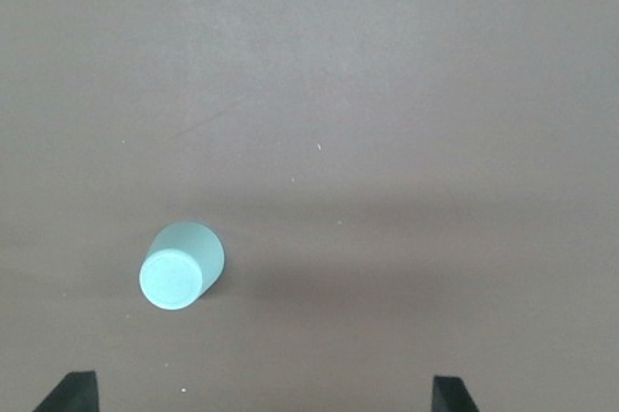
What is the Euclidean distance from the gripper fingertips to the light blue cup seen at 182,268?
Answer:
35.4 cm
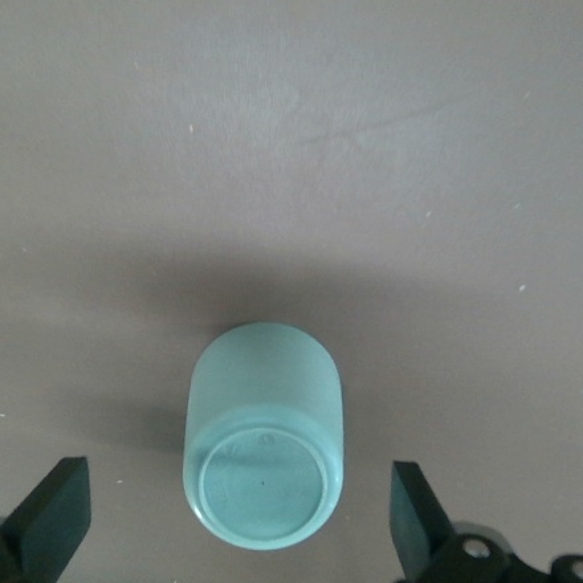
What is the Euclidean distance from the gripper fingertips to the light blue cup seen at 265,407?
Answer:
2.3 cm
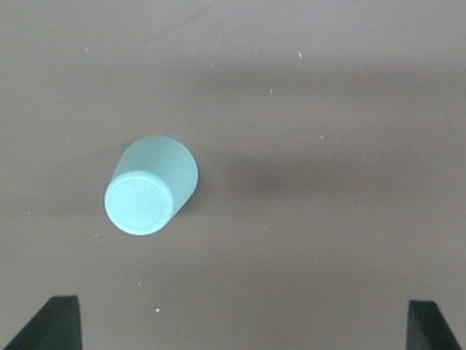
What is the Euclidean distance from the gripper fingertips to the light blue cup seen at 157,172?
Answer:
31.3 cm
